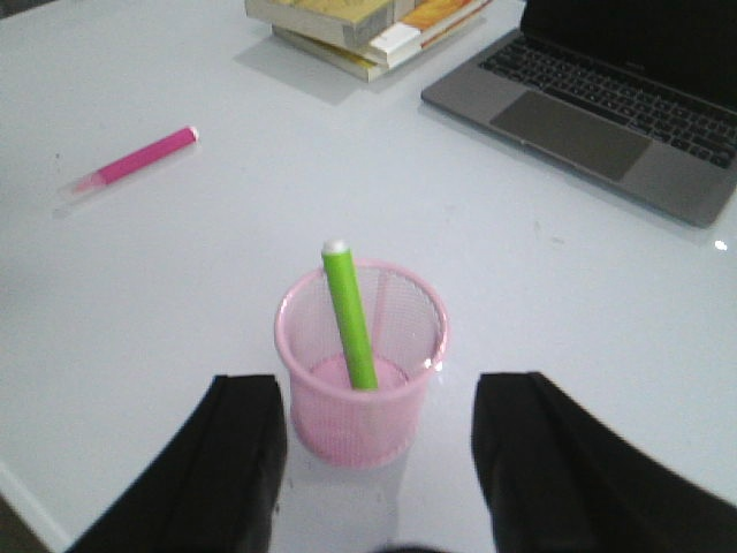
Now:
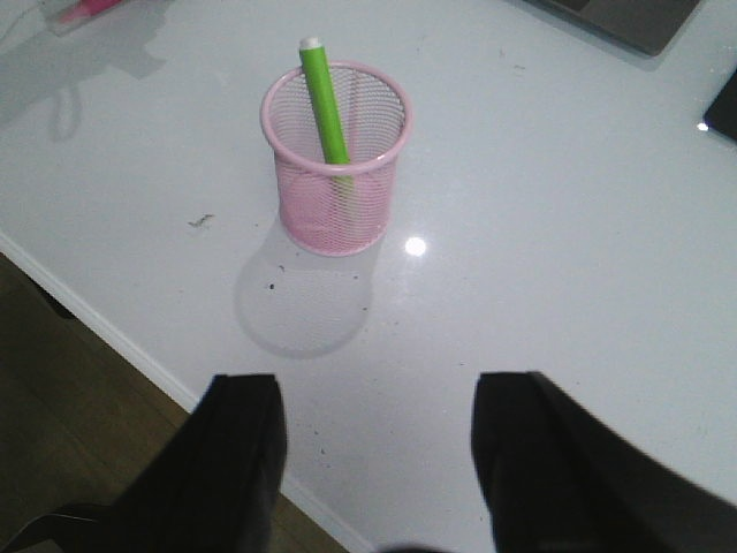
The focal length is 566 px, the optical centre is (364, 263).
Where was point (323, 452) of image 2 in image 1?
out of view
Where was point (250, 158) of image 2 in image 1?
[265, 341]
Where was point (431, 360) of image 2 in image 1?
out of view
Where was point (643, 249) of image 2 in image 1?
[716, 469]
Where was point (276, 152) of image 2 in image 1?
[292, 374]
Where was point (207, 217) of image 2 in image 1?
hidden
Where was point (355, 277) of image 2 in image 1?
[377, 498]
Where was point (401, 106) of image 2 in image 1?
[436, 313]
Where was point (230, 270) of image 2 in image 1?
hidden
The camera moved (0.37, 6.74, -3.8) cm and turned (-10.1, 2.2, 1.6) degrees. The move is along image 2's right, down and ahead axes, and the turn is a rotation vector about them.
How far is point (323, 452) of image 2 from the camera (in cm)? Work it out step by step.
Match in image 1: out of view, so can't triangulate
Depth ≈ 33.4 cm
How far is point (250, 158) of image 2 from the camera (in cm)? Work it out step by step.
Match in image 1: (265, 341)
Lens distortion: small
Without the rotation = (265, 341) rotated by (10.1, -2.2, -1.6) degrees = (244, 244)
Shift in y = 244 − 158 = 86 px
Pixels from centre = 244 − 263 = -19 px
Depth = (focal length × move down − pixels from centre × move ahead) ÷ shift = (566 × 6.74 − (-19) × (-3.8)) ÷ 86 = (3814.84 − 72.2) ÷ 86 = 3742.64 ÷ 86 = 43.5 cm
